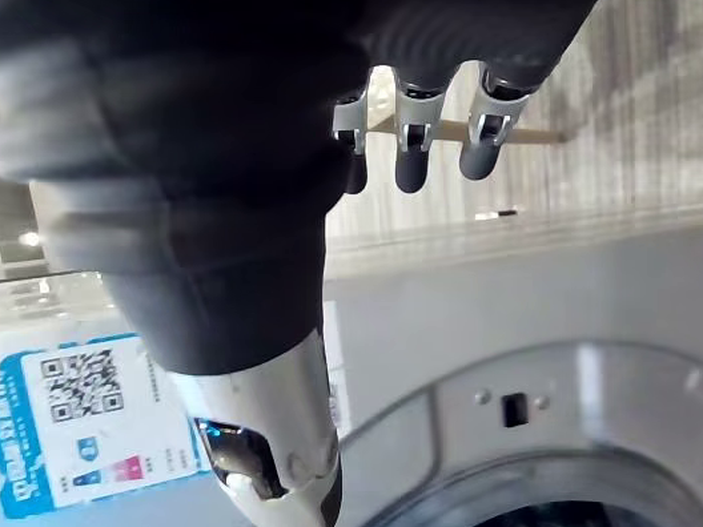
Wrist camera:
Distance of the spot at pixel x=164, y=173 from the lens?

I'd estimate 1.7 inches.

Which object, the spot at pixel x=501, y=127 or the spot at pixel x=464, y=325, has more distance to the camera?

That's the spot at pixel x=464, y=325.

Which of the spot at pixel x=460, y=394 and the spot at pixel x=617, y=72 is at the front, depth-wise?

It's the spot at pixel x=460, y=394.

Please determine how far apart the spot at pixel x=617, y=72 and the spot at pixel x=501, y=127 are.

Looks like 23.3 inches.

distance from the spot at pixel x=464, y=325 to the spot at pixel x=272, y=490?

Looks like 5.6 inches.

How far away does the spot at pixel x=272, y=490 sit from the point where this was shot?

2.3 inches.

Could you estimate how far the spot at pixel x=290, y=233 is from the camera?

Its depth is about 2.0 inches.

